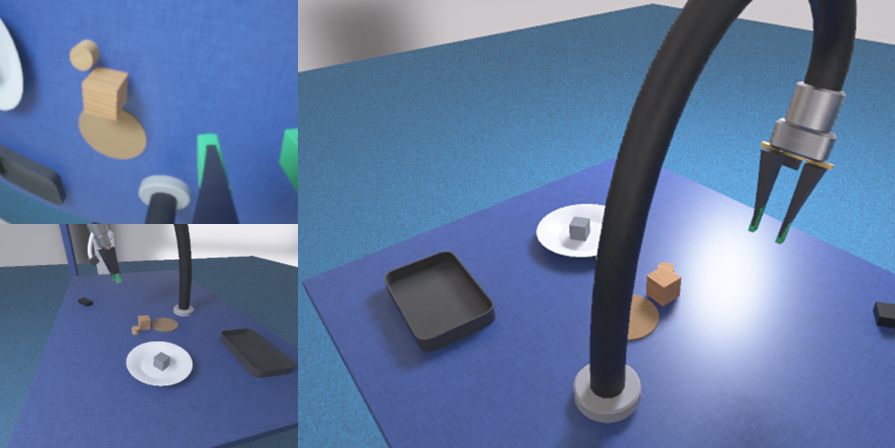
### Estimate the real-world distance between the coaster seen at (113, 134) and the tray seen at (26, 176). Tell me briefly.
Straight line: 34.5 cm.

### The spot at pixel (101, 176) is how far from the camera? Tell me briefly.
It's about 40.5 cm away.

### Which would the camera see as farther away: the coaster seen at (113, 134) or the tray seen at (26, 176)? Tell me briefly.
The tray lies farther out.

### Depth of the cube seen at (105, 92) from the viewer? Tell me briefly.
It's about 23.2 cm away.

### Based on this photo, what's the distance between the cylinder seen at (84, 54) and the cube seen at (105, 92)? Tell me briefly.
I'd say 4.9 cm.

### Compute the depth of the spot at pixel (124, 135) in camera coordinates. Tell me briefly.
The depth is 31.6 cm.

### How far away does the cylinder seen at (84, 54) sit from the point where this was shot? Tell me briefly.
Depth: 23.4 cm.

